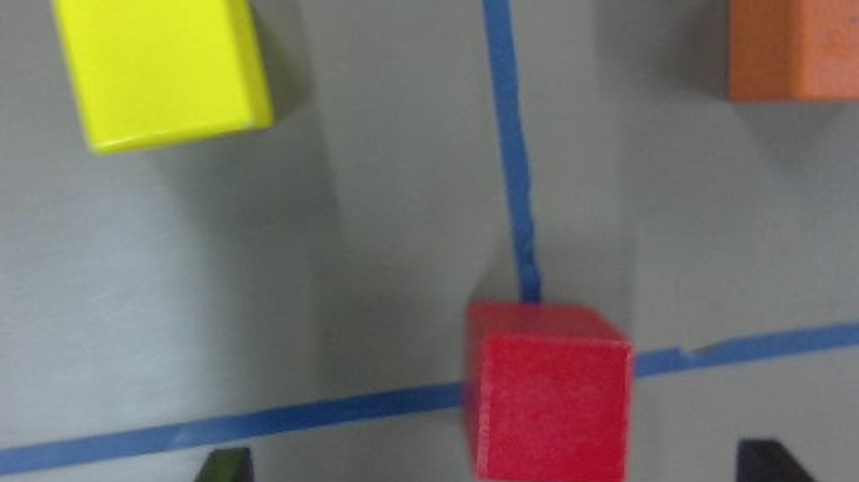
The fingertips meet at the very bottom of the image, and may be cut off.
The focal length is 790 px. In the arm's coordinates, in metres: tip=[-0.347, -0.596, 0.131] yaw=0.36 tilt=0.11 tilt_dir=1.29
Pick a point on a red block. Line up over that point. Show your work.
Red block: pixel (549, 367)
Going straight down, the gripper lands at: (439, 322)
Gap right in the image ≈ 0.032 m
Gap up in the image ≈ -0.006 m
Image right, in the arm's axes = (cos(yaw), sin(yaw)) = (cos(0.36), sin(0.36)) = (0.936, 0.352)
Image up, in the arm's axes = (-sin(yaw), cos(yaw)) = (-0.352, 0.936)
Move = gap right × image right + gap up × image up = 0.032 × (0.936, 0.352) + (-0.006) × (-0.352, 0.936) = (0.032, 0.006) m
Goal = tip + move = (-0.347, -0.596) + (0.032, 0.006) = (-0.315, -0.590) m
Distance to move = √(0.032² + 0.006²) = 0.033 m
Lined up to begin with (within 0.02 m)? 0.033 ≥ 0.02, so no
